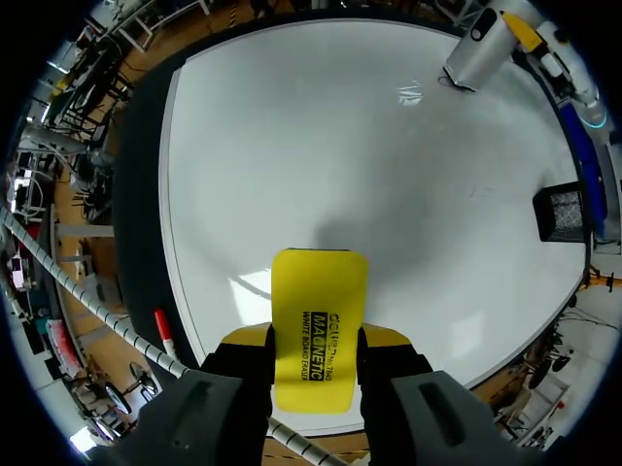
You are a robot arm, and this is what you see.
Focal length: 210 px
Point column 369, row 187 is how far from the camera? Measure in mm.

177 mm

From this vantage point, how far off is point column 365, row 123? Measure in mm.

177 mm

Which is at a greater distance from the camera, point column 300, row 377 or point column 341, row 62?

Point column 341, row 62

